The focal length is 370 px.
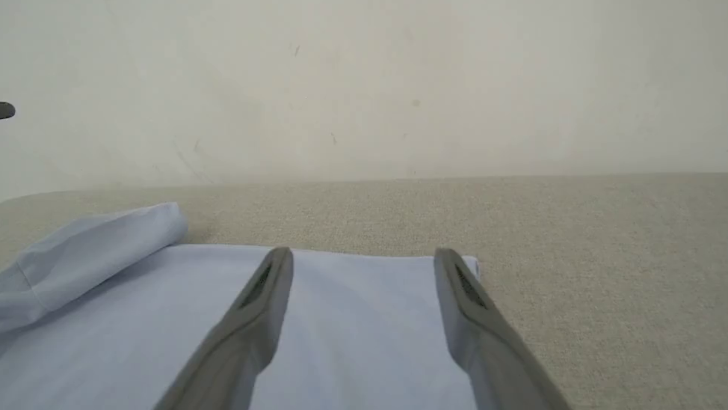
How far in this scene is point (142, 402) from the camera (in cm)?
22.3

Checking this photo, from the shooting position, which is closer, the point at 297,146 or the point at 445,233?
the point at 445,233

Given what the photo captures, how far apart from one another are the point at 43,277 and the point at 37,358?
0.207ft

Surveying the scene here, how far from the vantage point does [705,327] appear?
225 mm

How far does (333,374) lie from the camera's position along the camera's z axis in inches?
8.80

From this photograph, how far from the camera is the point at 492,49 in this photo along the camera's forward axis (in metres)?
0.462

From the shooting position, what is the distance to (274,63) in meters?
0.506

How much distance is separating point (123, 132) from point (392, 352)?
61.0 centimetres

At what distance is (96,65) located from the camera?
0.541 metres

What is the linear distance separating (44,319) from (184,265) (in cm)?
11.4

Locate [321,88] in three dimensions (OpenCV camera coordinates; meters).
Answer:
(-0.060, -0.163, 0.521)

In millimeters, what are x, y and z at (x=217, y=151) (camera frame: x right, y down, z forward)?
(-243, -89, 613)

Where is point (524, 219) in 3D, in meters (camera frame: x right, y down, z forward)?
(0.147, 0.013, 0.337)

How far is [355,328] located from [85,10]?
55.9 centimetres

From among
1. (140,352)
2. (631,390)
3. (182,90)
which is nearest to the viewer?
(631,390)

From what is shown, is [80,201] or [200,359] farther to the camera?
[80,201]

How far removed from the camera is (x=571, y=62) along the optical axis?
46.1 centimetres

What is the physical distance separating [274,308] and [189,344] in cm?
21.0

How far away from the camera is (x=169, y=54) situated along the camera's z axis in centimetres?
51.5

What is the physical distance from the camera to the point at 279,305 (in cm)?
9.0

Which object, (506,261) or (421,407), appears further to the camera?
(506,261)

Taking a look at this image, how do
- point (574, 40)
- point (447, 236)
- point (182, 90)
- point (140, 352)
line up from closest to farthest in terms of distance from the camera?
point (140, 352) → point (447, 236) → point (574, 40) → point (182, 90)

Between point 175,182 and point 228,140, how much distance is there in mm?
157
